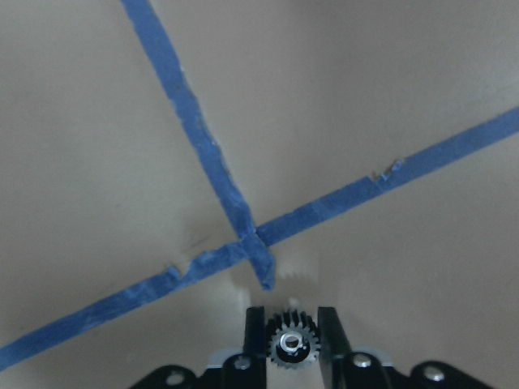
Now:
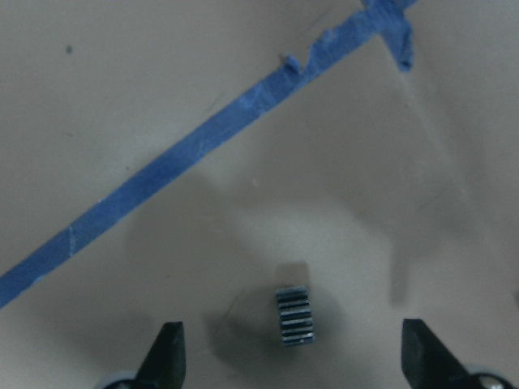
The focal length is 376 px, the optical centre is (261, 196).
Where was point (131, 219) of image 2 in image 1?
[18, 368]
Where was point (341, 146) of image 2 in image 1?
[208, 338]
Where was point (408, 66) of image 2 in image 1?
[269, 288]
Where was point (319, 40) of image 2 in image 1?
[198, 258]
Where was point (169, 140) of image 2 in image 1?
[62, 312]
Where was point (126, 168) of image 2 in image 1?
[22, 327]
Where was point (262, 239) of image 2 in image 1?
out of view
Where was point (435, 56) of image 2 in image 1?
[292, 283]
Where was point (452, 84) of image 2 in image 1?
[305, 306]
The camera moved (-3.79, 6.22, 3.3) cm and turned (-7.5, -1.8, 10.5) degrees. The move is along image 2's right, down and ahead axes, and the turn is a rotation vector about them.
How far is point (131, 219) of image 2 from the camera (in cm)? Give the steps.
Match in image 1: (18, 368)
Lens distortion: small
Without the rotation = (18, 368) rotated by (7.5, 1.8, -10.5) degrees = (75, 346)
Shift in y = 346 - 219 = 127 px
Pixels from centre = 346 - 196 = 150 px
Depth = (focal length * move down - pixels from centre * move ahead) / shift = (376 * 6.22 - 150 * 3.3) / 127 = (2338.72 - 495) / 127 = 1843.72 / 127 = 14.5 cm
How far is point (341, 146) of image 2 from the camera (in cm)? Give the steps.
Match in image 1: (208, 338)
Lens distortion: small
Without the rotation = (208, 338) rotated by (7.5, 1.8, -10.5) degrees = (243, 290)
Shift in y = 290 - 146 = 144 px
Pixels from centre = 290 - 196 = 94 px
Depth = (focal length * move down - pixels from centre * move ahead) / shift = (376 * 6.22 - 94 * 3.3) / 144 = (2338.72 - 310.2) / 144 = 2028.52 / 144 = 14.1 cm
